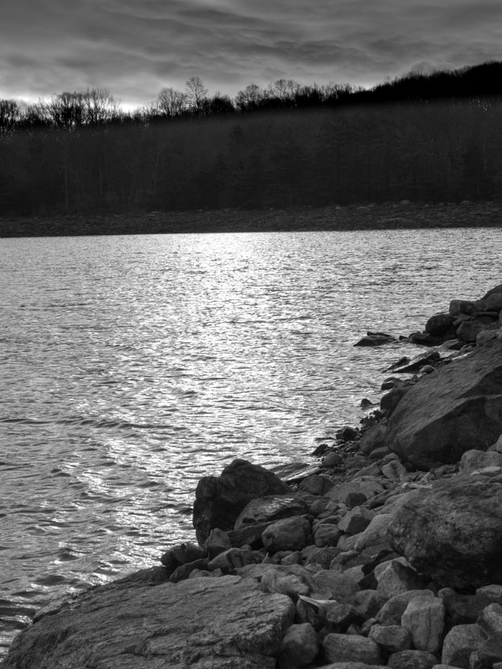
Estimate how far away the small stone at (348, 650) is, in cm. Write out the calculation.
Endpoints: (321, 648), (381, 650)
Actual size ≈ 31.2 cm
Apparent size = √((381 − 321)² + (650 − 648)²) = 60 px
Focal length ≈ 1060 px
Distance from the camera = focal length × actual size ÷ apparent size = 1060 × 31.2 ÷ 60 = 551.2 cm
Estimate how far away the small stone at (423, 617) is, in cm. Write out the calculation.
Endpoints: (425, 590), (425, 651)
Actual size ≈ 32.9 cm
Apparent size = 651 − 590 = 61 px
Distance from the camera = focal length × actual size ÷ apparent size = 1060 × 32.9 ÷ 61 = 571.7 cm
